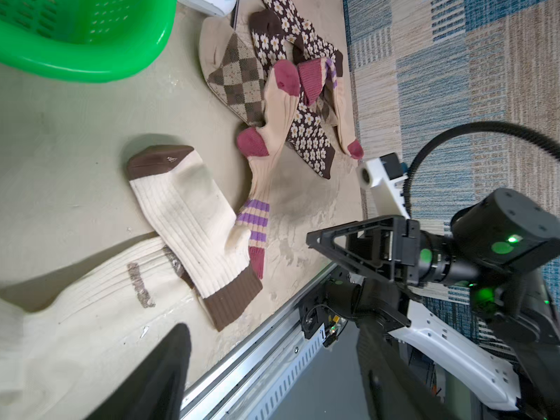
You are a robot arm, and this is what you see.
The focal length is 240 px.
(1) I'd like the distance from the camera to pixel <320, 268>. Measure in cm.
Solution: 47.7 cm
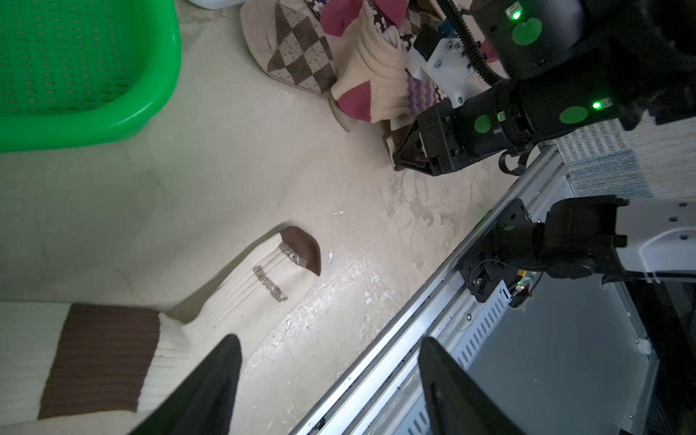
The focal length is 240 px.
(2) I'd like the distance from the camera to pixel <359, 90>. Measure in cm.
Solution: 28.6 cm
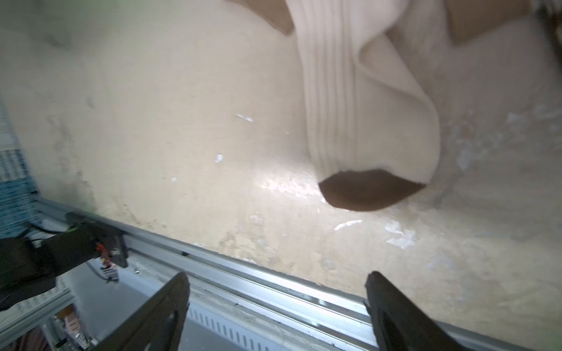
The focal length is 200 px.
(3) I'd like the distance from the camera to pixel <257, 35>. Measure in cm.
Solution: 14.8 cm
